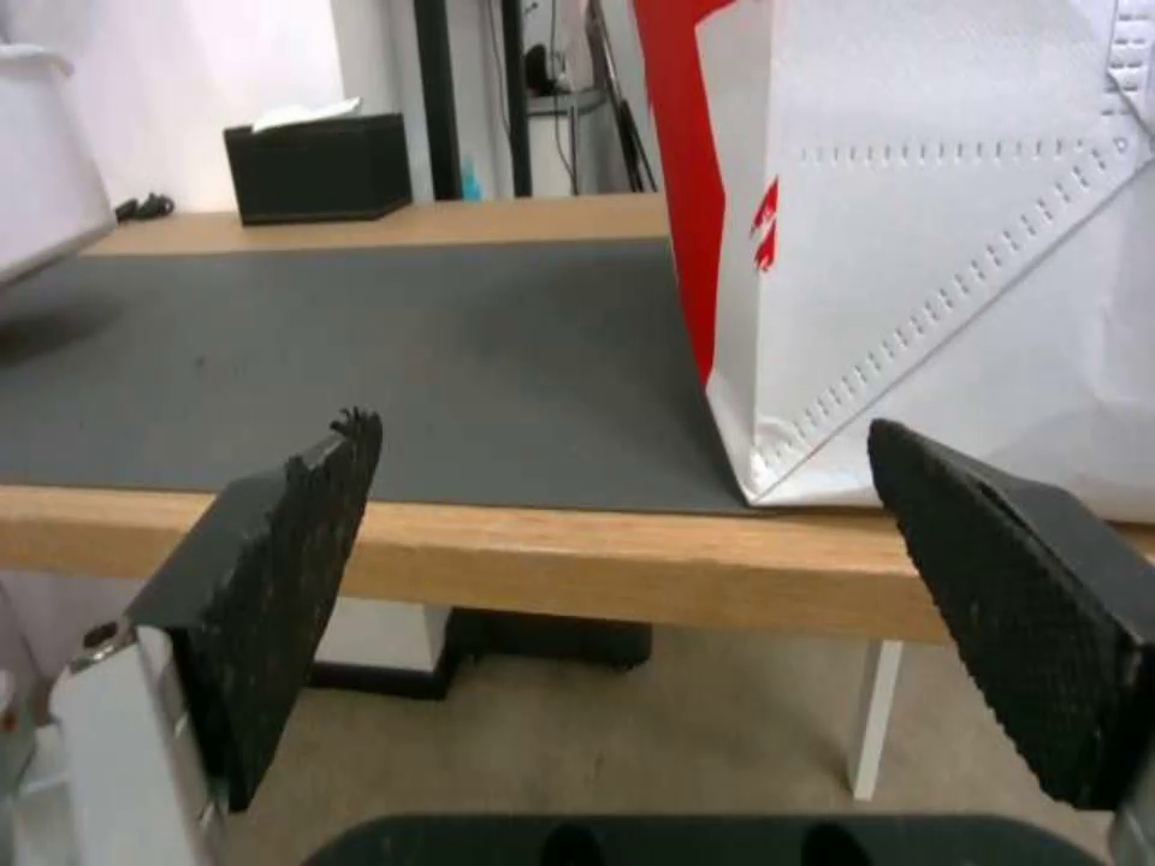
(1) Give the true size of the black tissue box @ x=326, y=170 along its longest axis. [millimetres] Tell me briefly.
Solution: Measured end to end, the black tissue box @ x=326, y=170 is approximately 224 millimeters.
